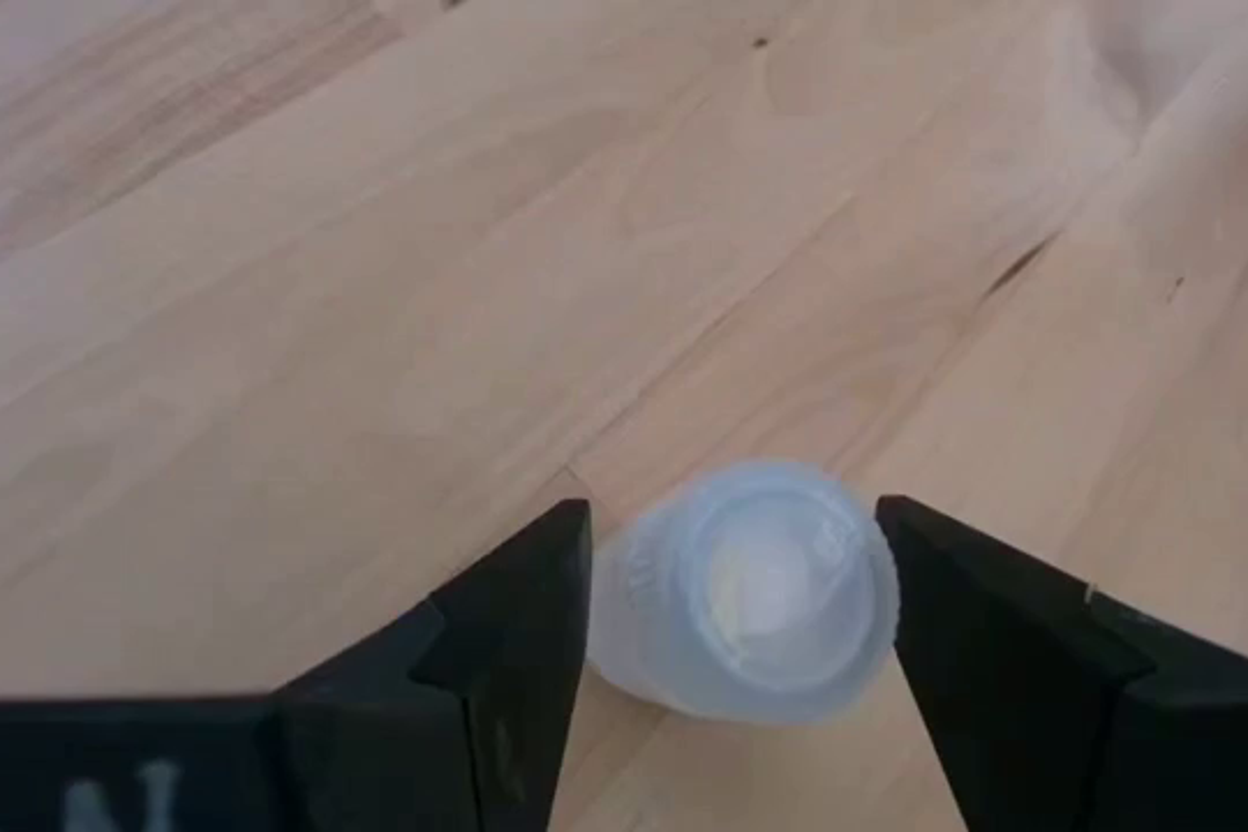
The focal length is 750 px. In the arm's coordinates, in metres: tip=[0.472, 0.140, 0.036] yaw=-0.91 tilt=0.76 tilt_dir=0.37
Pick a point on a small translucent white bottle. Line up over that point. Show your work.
Small translucent white bottle: pixel (738, 588)
Going straight down, the gripper lands at: (747, 538)
Error right in the image ≈ -0.007 m
Error up in the image ≈ -0.009 m
Image right, in the arm's axes = (cos(yaw), sin(yaw)) = (cos(-0.91), sin(-0.91)) = (0.614, -0.790)
Image up, in the arm's axes = (-sin(yaw), cos(yaw)) = (0.790, 0.614)
Move = error right × image right + error up × image up = -0.007 × (0.614, -0.790) + (-0.009) × (0.790, 0.614) = (-0.011, 0.000) m
Target = tip + move = (0.472, 0.140) + (-0.011, 0.000) = (0.461, 0.140) m
Distance to move = √((-0.011)² + 0.000²) = 0.011 m
Lined up before the move (within 0.02 m)? 0.011 < 0.02, so yes
